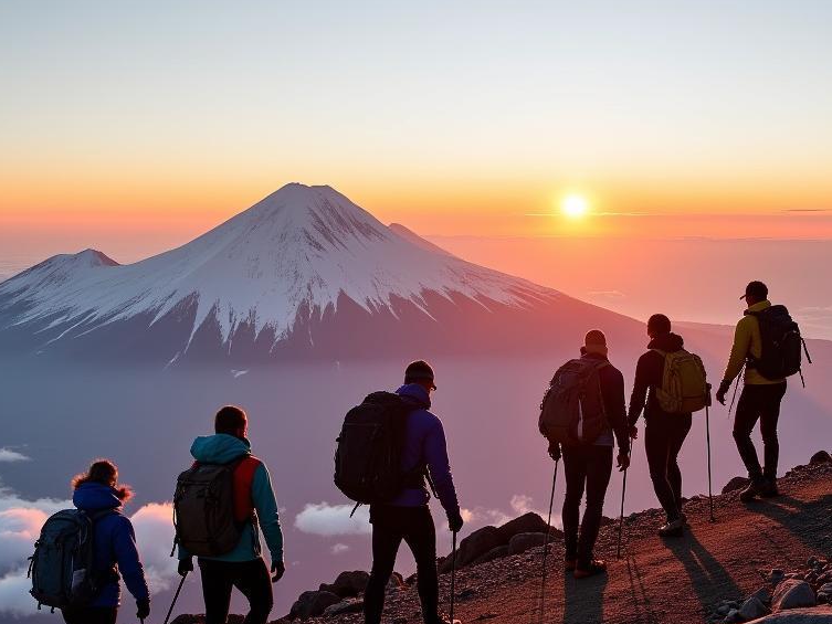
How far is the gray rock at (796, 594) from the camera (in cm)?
585.2
